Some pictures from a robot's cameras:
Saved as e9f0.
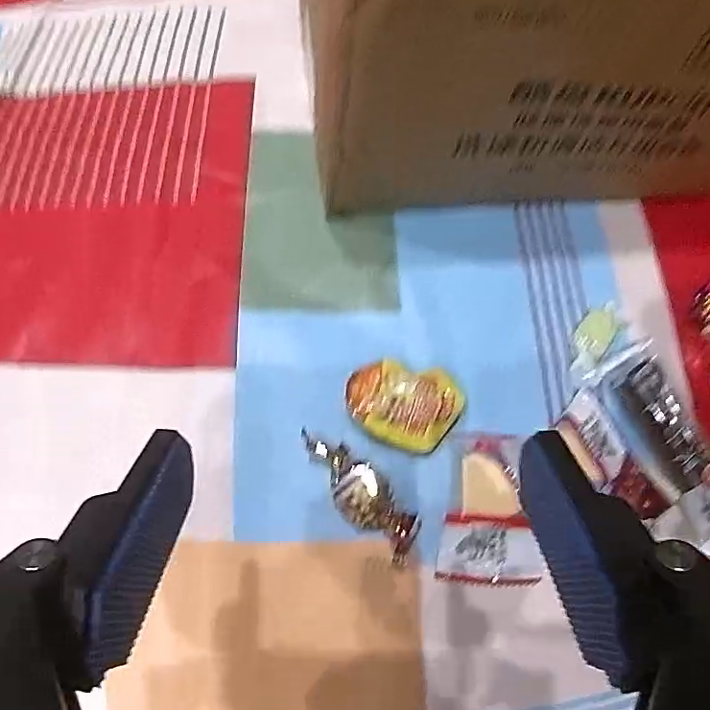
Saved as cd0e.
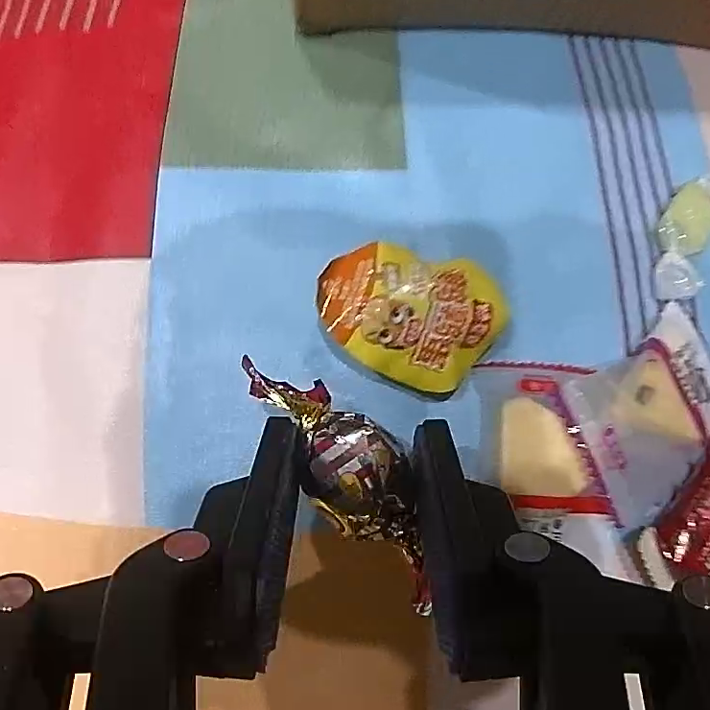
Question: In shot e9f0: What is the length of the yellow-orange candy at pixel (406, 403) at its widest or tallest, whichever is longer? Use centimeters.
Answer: 4.7 centimeters

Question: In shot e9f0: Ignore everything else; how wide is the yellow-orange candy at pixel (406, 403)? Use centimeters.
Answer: 3.2 centimeters

